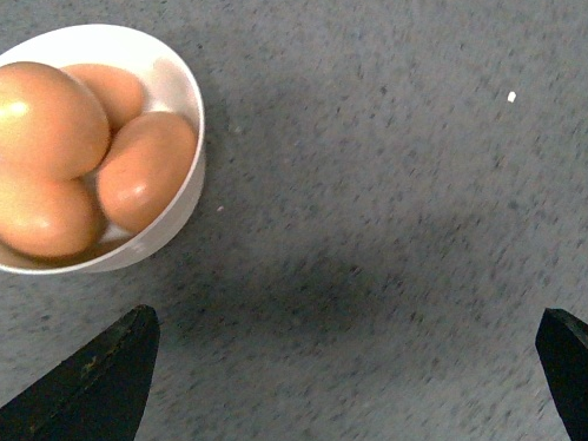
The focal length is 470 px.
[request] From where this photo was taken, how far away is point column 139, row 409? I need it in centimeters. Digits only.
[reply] 9.5
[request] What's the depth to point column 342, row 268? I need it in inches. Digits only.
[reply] 8.6
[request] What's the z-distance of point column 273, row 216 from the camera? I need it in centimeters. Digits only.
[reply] 23.0
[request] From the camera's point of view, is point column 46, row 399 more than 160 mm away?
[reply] no
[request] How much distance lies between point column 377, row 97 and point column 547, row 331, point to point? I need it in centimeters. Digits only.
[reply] 17.4
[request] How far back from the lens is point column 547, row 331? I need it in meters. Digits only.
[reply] 0.097
